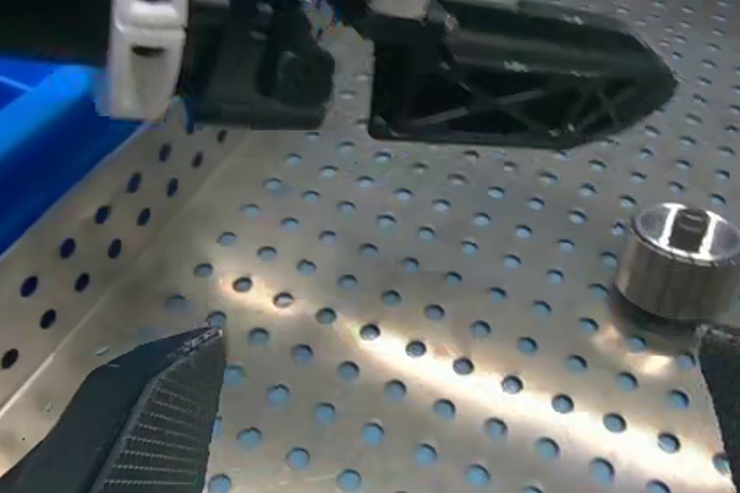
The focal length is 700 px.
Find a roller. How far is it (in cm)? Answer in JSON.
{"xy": [677, 259], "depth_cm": 21.2}
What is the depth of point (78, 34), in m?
0.124
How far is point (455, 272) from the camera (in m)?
0.244
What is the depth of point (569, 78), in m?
0.155
